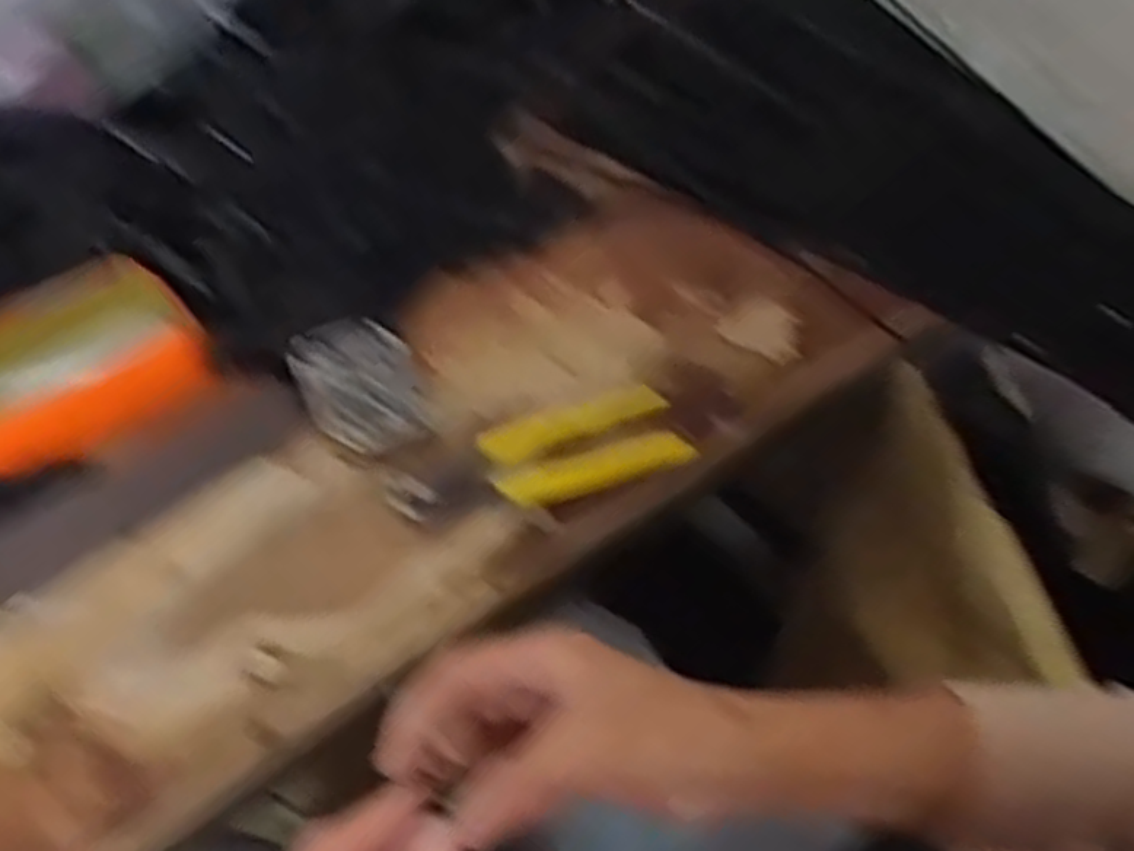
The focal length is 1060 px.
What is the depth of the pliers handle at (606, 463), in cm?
60.8
